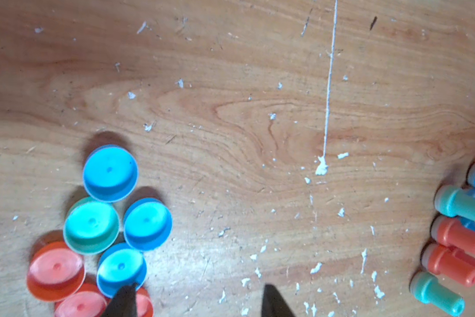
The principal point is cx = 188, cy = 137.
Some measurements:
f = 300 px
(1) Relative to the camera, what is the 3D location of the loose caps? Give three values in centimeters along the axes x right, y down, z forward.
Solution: (-5.3, 4.4, 15.2)
